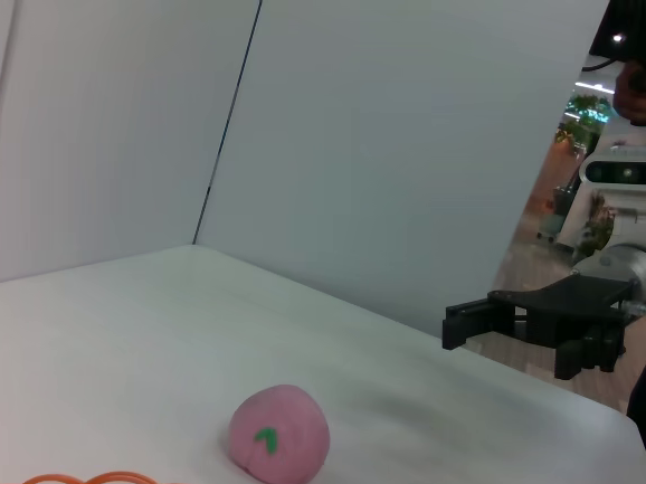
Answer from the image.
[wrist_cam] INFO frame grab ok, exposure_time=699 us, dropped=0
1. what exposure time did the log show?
699 us
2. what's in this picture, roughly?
A pink rounded object with a green mark sits on a white surface backed by pale panels, with orange curved edges at the bottom left and a black gripper-like part on the right.
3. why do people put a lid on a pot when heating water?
It traps heat so the water boils sooner.
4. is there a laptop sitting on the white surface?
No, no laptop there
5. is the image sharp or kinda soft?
It's a bit soft, with little fine detail.
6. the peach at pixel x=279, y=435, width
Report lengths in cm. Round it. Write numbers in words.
Seven centimetres
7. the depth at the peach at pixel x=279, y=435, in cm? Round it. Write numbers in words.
Forty-one centimetres
